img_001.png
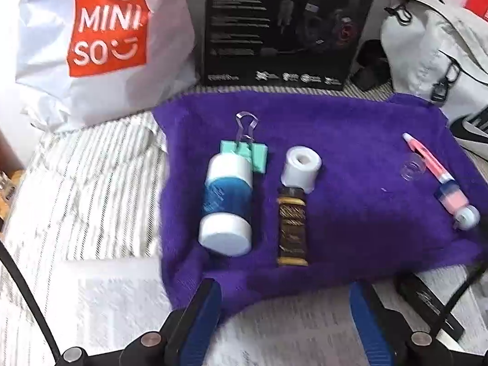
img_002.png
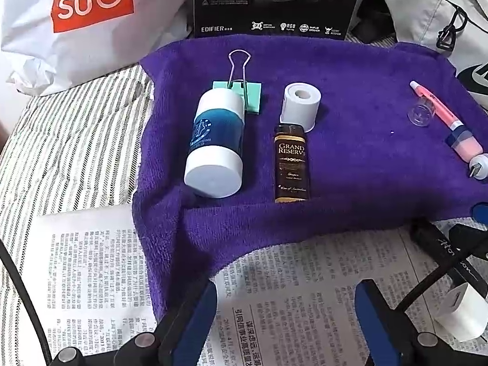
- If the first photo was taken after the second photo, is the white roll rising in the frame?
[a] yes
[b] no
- [b] no
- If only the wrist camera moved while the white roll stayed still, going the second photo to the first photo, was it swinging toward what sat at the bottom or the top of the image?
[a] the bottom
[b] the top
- [b] the top
